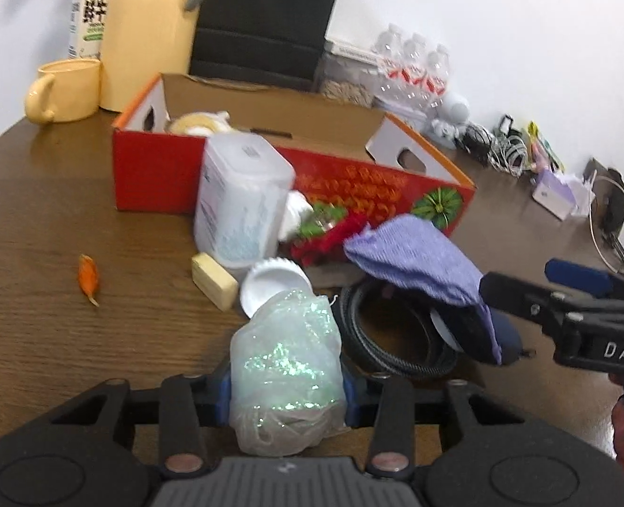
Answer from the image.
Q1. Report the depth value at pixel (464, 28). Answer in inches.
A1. 25.8

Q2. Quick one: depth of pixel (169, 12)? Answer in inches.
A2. 14.1

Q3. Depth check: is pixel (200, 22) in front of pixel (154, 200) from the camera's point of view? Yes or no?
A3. no

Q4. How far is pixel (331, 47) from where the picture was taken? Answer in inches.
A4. 20.6

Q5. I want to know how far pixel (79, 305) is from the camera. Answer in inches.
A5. 6.9

